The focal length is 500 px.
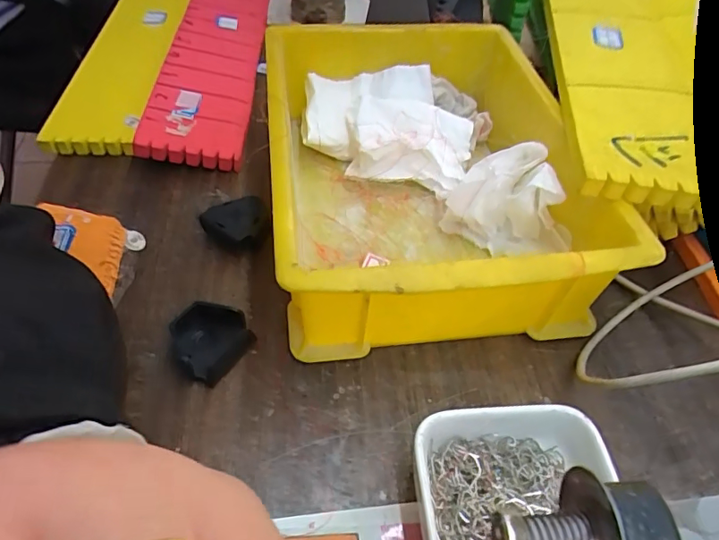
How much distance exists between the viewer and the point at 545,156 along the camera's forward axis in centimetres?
30.0

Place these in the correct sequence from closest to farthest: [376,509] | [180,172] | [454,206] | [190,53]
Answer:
[376,509]
[454,206]
[180,172]
[190,53]

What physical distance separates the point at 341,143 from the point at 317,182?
0.121 ft

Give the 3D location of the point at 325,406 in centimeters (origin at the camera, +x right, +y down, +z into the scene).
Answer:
(-1.7, 6.9, 25.2)

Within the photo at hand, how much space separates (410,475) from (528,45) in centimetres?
39.5

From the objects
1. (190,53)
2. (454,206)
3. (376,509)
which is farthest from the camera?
(190,53)

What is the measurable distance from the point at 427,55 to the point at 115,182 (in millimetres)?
246

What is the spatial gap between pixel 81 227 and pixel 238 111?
0.506ft

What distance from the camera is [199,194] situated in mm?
348

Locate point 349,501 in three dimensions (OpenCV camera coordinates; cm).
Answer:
(-0.5, 10.3, 22.3)

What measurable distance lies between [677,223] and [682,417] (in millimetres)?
128

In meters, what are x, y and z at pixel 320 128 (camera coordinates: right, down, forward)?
(-0.027, -0.100, 0.350)

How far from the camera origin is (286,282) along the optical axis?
0.683 feet

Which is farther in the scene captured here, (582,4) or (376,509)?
(582,4)

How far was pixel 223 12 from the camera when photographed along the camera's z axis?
497 mm

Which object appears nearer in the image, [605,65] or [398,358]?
[398,358]

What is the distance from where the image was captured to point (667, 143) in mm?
267

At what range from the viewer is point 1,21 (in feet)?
2.247

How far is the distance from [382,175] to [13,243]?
216mm

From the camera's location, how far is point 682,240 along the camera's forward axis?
12.81 inches

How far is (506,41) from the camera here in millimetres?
356

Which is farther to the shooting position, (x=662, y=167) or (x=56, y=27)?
(x=56, y=27)

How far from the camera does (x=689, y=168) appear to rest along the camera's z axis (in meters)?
0.257
